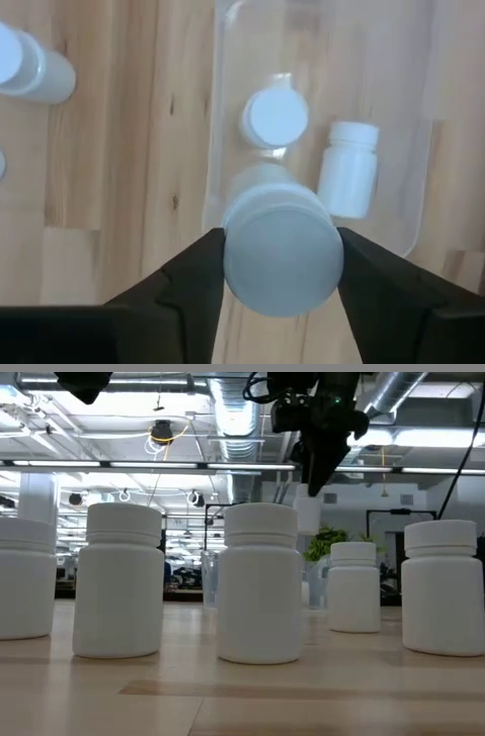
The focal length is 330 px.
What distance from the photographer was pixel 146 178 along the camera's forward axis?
267 mm

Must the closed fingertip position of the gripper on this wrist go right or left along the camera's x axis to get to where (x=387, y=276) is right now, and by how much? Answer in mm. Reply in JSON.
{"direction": "right", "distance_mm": 19}

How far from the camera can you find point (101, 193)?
0.265 meters

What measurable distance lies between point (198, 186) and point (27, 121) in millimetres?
140

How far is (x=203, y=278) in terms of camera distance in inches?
2.90

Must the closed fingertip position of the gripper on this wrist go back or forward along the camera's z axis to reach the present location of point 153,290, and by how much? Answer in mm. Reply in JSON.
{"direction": "back", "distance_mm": 45}

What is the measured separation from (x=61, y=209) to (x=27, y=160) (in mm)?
46

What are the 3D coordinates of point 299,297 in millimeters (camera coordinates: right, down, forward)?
(17, 35, 98)

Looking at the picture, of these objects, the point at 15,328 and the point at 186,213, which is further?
the point at 186,213

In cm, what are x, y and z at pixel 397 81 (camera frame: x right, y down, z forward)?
(13.3, -8.6, 27.8)

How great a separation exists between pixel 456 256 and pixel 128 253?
295 mm

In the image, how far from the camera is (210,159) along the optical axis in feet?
0.886

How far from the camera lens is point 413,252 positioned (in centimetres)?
29.6

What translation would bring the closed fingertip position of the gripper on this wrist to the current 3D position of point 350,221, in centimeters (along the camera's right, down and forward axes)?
(8.3, 1.5, 17.8)

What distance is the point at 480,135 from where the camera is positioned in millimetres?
290

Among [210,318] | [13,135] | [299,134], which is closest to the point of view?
[210,318]

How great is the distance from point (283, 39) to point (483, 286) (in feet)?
0.968

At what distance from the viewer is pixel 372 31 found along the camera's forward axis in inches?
10.68

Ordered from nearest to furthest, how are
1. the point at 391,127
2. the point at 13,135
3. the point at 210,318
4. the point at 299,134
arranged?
the point at 210,318 → the point at 299,134 → the point at 13,135 → the point at 391,127

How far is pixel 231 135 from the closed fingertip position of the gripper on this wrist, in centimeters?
17.2

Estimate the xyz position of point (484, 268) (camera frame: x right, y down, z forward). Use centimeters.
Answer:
(23.0, 8.2, 30.4)

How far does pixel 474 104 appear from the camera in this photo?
286mm

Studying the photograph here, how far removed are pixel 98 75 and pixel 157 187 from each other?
0.098m

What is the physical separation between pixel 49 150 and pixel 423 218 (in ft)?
1.059

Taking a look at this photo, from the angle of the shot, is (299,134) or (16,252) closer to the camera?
(299,134)

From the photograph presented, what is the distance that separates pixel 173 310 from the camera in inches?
2.25

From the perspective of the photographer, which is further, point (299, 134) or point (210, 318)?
point (299, 134)
